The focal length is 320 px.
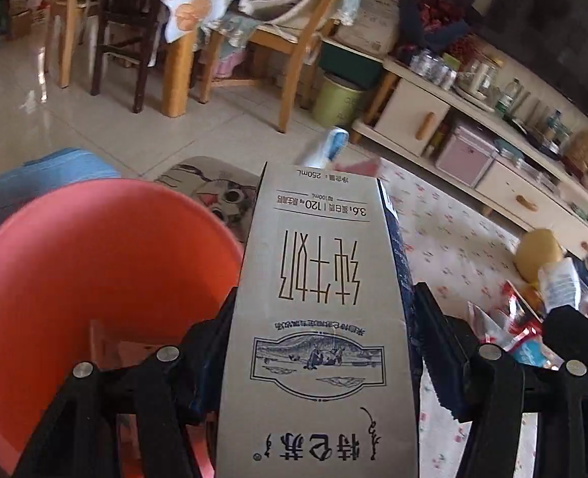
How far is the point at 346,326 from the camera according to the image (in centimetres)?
9.0

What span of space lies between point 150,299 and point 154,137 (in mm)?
1003

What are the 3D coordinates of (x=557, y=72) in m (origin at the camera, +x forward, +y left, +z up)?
(0.965, -1.281, 0.799)

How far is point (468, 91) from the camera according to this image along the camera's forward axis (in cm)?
109.6

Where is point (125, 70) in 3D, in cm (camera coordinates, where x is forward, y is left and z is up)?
(135.2, 95.3, 87.7)

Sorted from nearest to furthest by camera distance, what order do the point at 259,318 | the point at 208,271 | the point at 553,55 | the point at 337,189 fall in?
the point at 259,318 < the point at 337,189 < the point at 208,271 < the point at 553,55

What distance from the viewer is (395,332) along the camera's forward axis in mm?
89

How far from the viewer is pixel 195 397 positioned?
0.069m

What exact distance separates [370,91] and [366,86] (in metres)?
0.033

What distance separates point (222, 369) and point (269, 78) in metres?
1.837

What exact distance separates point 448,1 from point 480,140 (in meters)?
0.669

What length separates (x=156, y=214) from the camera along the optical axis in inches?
8.88

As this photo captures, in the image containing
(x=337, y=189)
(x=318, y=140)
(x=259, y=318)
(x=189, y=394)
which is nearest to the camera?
(x=189, y=394)

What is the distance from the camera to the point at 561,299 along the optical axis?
9.5 centimetres

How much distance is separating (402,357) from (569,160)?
5.958ft

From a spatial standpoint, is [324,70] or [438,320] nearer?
[438,320]

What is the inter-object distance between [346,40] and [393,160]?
2.056 feet

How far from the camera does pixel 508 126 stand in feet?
3.810

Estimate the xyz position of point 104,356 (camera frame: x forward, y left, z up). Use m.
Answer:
(0.258, 0.192, -0.120)

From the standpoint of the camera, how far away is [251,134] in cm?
125.9

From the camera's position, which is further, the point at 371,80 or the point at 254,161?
the point at 371,80

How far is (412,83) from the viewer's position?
3.725 feet

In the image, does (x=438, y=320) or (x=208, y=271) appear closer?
(x=438, y=320)
